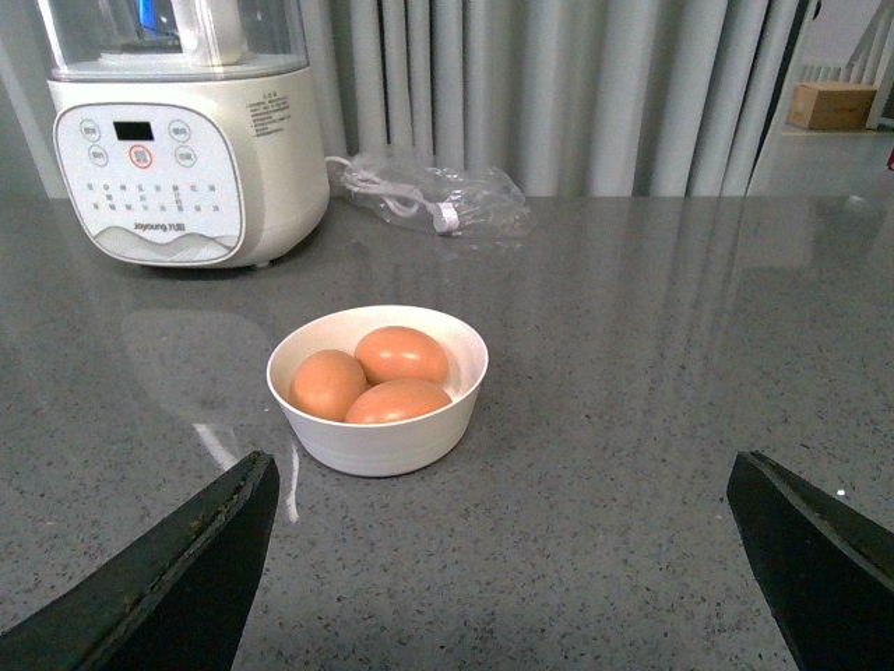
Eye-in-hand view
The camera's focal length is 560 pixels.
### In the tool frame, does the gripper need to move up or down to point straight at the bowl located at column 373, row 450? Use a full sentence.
To aim directly at the bowl located at column 373, row 450, the end effector must shift, in its own frame, down.

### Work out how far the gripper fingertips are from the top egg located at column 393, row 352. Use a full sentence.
Measured from the fingertips, the top egg located at column 393, row 352 is 8.6 in away.

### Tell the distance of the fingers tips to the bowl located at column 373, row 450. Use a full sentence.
The bowl located at column 373, row 450 sits 6.7 in from the gripper's fingertips.

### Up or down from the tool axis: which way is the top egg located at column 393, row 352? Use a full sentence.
For pointing at the top egg located at column 393, row 352, the required vertical shift in the gripper frame is down.

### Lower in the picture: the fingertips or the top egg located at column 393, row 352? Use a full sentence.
In the picture, the fingertips appear lower than the top egg located at column 393, row 352.

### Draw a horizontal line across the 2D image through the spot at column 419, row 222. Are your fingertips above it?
No.

